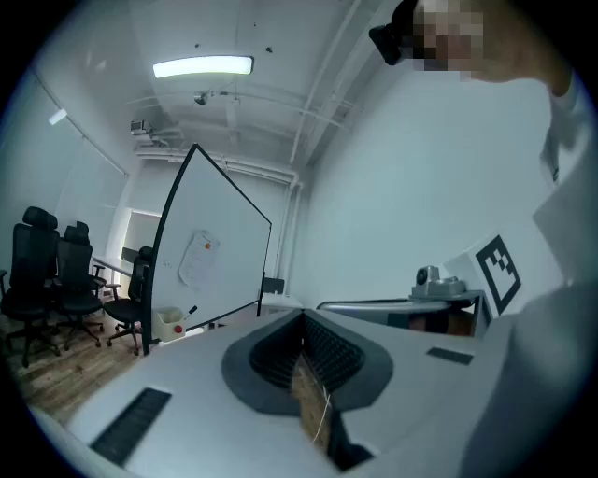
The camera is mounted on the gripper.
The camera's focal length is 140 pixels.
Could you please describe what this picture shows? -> A fisheye view of a white-walled room with a whiteboard on a stand, black office chairs, a person partly visible at the right, and a pale surface with dark gripper-like parts in the foreground.
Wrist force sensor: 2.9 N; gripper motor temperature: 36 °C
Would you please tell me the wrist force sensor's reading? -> 2.9 N
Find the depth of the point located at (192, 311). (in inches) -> 18.1 in
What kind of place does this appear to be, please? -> An indoor office or lab room
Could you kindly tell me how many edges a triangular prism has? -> Nine edges
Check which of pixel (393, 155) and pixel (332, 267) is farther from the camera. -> pixel (332, 267)
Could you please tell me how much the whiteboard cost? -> Sorry, the photo can't tell me that.
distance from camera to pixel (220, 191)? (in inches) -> 28.8 in
